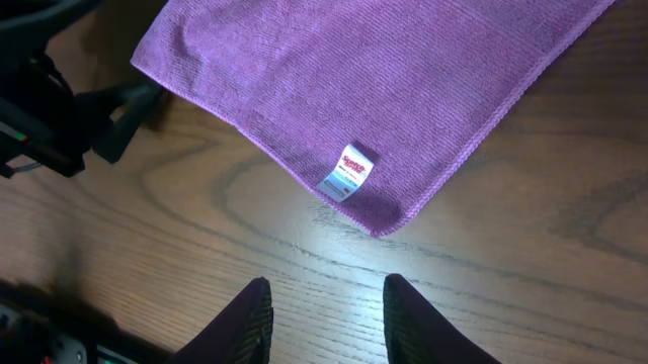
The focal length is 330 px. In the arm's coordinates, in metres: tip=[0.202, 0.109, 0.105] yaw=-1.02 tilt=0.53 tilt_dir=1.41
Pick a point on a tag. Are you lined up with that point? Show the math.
Tag: pixel (340, 183)
Where the gripper would land: (393, 228)
Error right in the image ≈ -0.037 m
Error up in the image ≈ 0.022 m
Image right, in the arm's axes = (cos(yaw), sin(yaw)) = (cos(-1.02), sin(-1.02)) = (0.523, -0.852)
Image up, in the arm's axes = (-sin(yaw), cos(yaw)) = (0.852, 0.523)
Move = error right × image right + error up × image up = -0.037 × (0.523, -0.852) + 0.022 × (0.852, 0.523) = (-0.001, 0.043) m
Target = tip + move = (0.202, 0.109) + (-0.001, 0.043) = (0.201, 0.152) m
Length of the move = √((-0.001)² + 0.043²) = 0.043 m
Lined up (within 0.02 m)? 0.043 ≥ 0.02, so no
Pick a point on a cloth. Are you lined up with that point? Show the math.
Cloth: pixel (392, 77)
Where the gripper would land: (393, 228)
Error right in the image ≈ -0.007 m
Error up in the image ≈ 0.086 m
Image right, in the arm's axes = (cos(yaw), sin(yaw)) = (cos(-1.02), sin(-1.02)) = (0.523, -0.852)
Image up, in the arm's axes = (-sin(yaw), cos(yaw)) = (0.852, 0.523)
Move = error right × image right + error up × image up = -0.007 × (0.523, -0.852) + 0.086 × (0.852, 0.523) = (0.070, 0.051) m
Target = tip + move = (0.202, 0.109) + (0.070, 0.051) = (0.272, 0.160) m
Length of the move = √(0.070² + 0.051²) = 0.087 m
Lined up (within 0.02 m)? 0.087 ≥ 0.02, so no
